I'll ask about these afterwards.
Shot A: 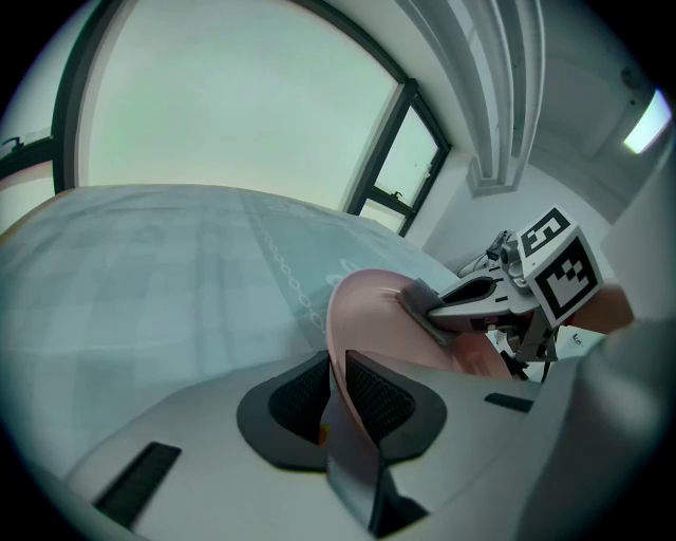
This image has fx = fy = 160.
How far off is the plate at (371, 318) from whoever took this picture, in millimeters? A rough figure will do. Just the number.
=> 164
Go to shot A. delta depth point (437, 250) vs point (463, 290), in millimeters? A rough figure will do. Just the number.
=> 1741
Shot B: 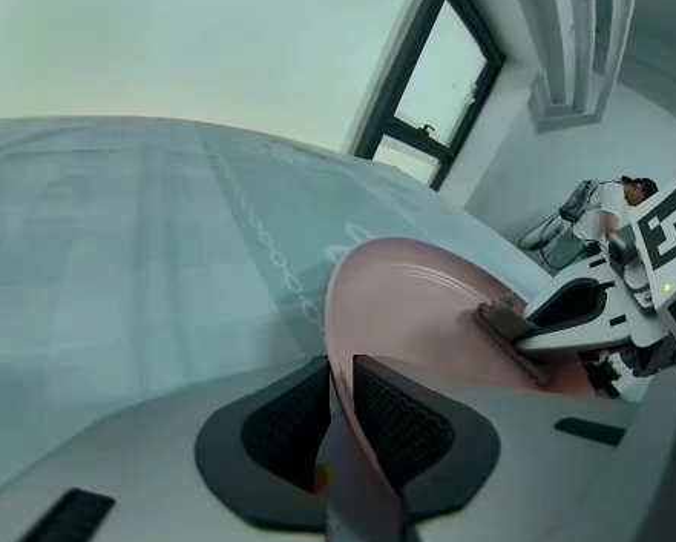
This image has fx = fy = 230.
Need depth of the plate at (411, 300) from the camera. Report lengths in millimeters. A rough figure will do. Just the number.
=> 189
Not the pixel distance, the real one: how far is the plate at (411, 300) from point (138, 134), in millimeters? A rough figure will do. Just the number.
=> 466
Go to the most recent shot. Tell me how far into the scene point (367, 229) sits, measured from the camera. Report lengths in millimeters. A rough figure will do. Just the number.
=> 291
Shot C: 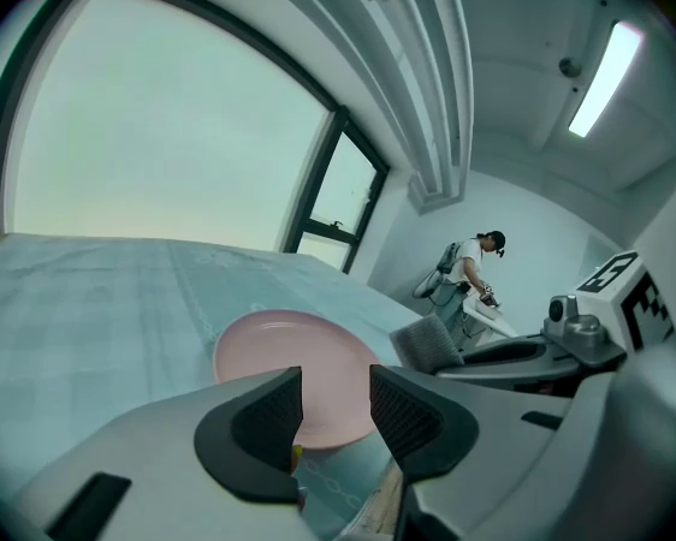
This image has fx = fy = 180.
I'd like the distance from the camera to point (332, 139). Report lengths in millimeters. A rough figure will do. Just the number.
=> 1168
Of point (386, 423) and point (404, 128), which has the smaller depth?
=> point (386, 423)
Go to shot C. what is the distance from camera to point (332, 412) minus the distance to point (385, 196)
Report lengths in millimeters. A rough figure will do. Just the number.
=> -1719
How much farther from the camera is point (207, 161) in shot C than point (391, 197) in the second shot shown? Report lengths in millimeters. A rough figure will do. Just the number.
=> 270
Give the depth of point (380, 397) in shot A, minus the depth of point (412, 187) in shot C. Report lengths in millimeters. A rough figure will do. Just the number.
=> -1869
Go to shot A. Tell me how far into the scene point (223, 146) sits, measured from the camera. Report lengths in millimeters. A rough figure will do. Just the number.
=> 538
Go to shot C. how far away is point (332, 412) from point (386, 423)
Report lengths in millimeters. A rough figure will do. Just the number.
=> 167
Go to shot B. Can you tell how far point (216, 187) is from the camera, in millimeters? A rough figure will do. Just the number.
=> 234
